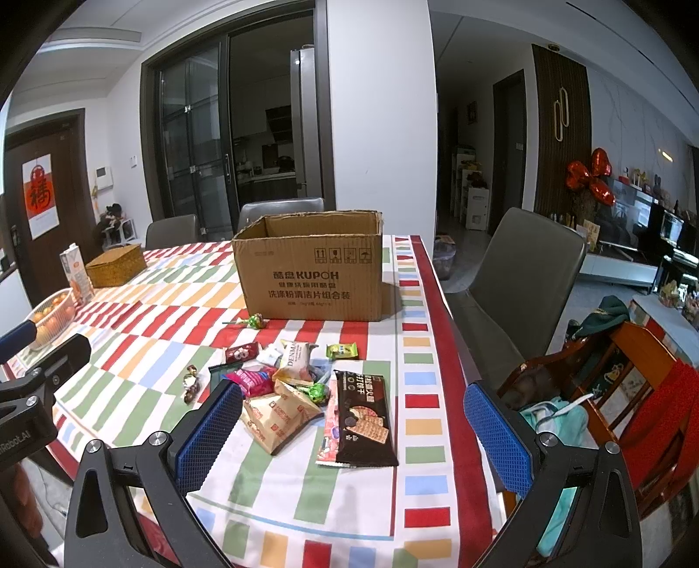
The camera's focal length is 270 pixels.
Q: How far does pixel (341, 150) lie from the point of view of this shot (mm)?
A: Depth: 1349 mm.
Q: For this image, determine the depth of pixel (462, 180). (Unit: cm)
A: Roughly 333.6 cm from the viewpoint.
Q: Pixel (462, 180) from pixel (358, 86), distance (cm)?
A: They're about 273.7 cm apart.
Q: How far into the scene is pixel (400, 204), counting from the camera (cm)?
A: Looks like 147.7 cm.
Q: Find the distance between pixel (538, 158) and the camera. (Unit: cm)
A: Approximately 172.0 cm.
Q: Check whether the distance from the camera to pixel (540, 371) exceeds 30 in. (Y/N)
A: N
